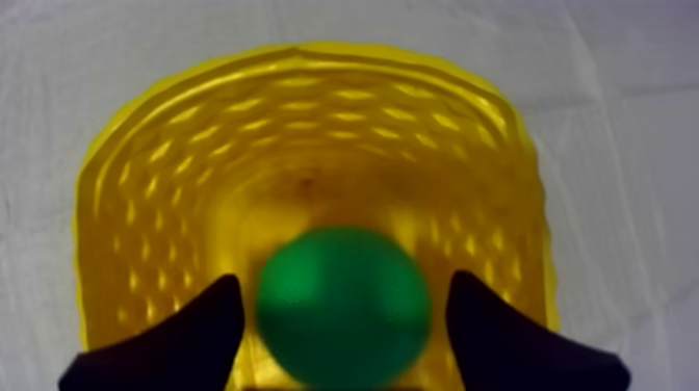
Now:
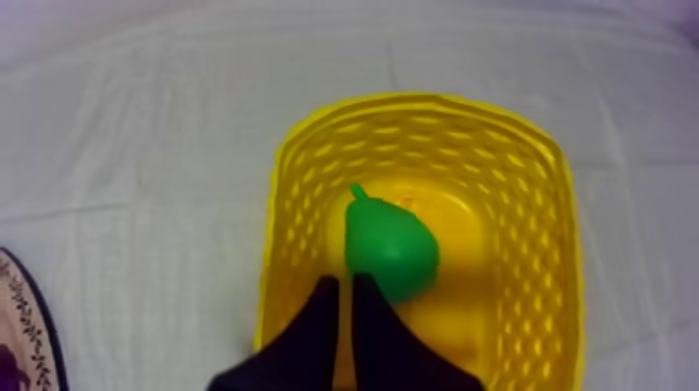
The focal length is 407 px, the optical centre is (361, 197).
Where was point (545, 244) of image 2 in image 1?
[499, 248]
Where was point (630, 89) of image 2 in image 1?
[602, 0]
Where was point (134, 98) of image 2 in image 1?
out of view
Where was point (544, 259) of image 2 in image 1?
[499, 267]
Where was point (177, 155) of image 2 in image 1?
[39, 167]
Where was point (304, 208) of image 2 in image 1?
[156, 230]
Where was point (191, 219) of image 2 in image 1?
[62, 245]
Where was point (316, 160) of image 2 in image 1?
[154, 166]
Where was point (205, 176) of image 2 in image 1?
[68, 188]
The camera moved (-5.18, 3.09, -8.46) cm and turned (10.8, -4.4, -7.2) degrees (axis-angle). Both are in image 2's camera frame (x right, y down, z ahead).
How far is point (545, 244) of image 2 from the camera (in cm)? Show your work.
Match in image 1: (499, 248)
Lens distortion: too large to triangulate
Depth by eye ≈ 24.8 cm
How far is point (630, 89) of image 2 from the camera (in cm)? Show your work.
Match in image 1: (602, 0)
Lens distortion: too large to triangulate
Depth by eye ≈ 38.7 cm
